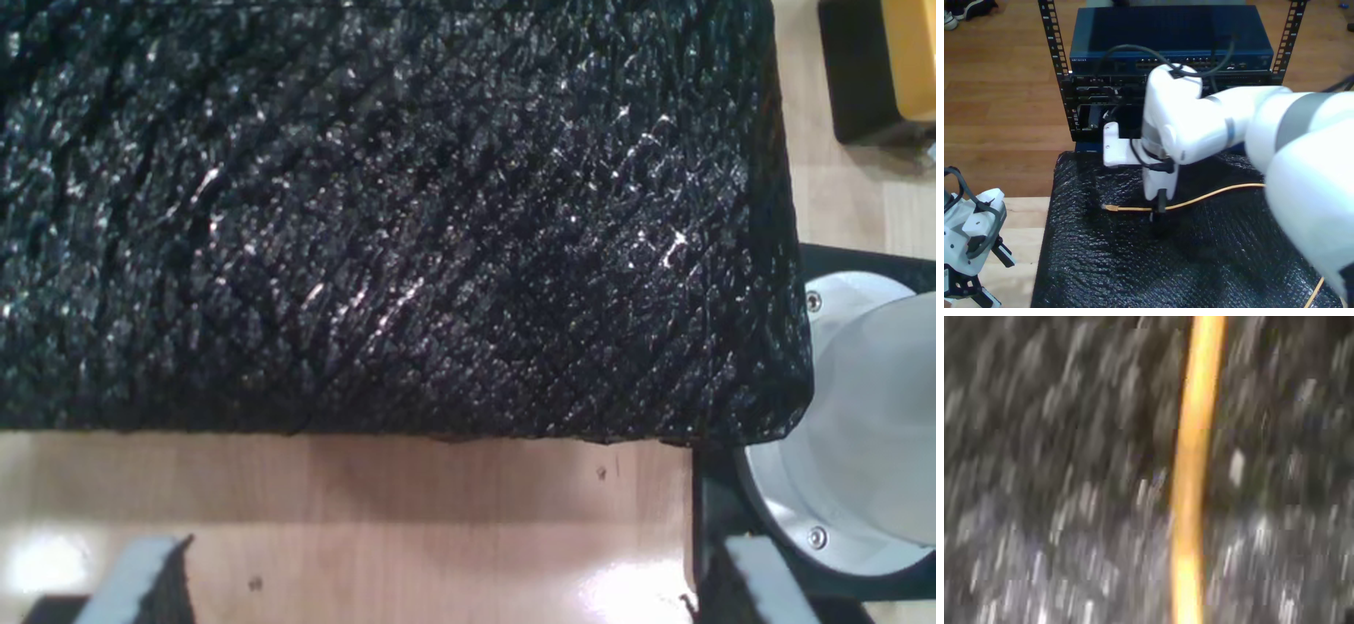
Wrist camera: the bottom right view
Say the depth of pixel 1007,428. Round it. Answer in a sentence.
Answer:
I'd estimate 20 cm.
please estimate depth for pixel 973,482
Round it. Tell me briefly.
Answer:
20 cm, roughly.
Give me the range from the camera to pixel 1111,447. Round it. Tell me briefly.
Answer:
Approximately 20 cm.
how far away is pixel 1072,346 from the camera in this shot
Round it. Answer in a sentence.
Answer:
Its depth is about 19 cm.
Distance of pixel 991,357 from camera < 13 cm?
Answer:
no
Can you tell how far pixel 1098,470 is from the camera? Round it. Answer in a sentence.
Answer:
The camera is 20 cm from pixel 1098,470.
How far back from the lens is pixel 1012,510? Round it. Tell me briefly.
Answer:
Maybe 20 cm.
